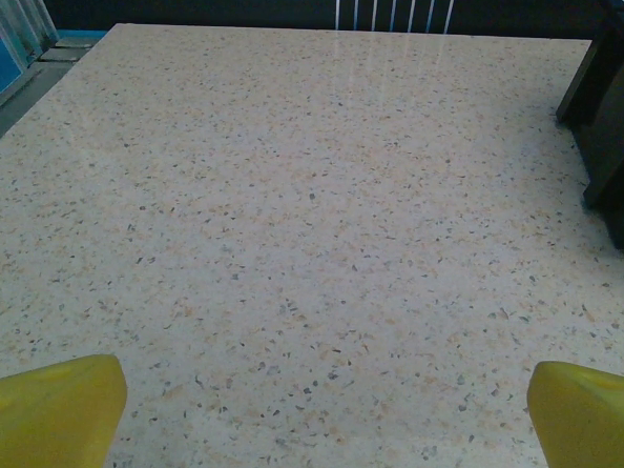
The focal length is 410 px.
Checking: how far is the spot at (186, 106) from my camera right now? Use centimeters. ~31.3 centimetres
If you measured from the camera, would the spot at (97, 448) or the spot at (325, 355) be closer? the spot at (97, 448)
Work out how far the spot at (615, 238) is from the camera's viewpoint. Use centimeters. ~21.6 centimetres
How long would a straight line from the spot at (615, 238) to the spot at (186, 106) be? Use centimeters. ~29.5 centimetres
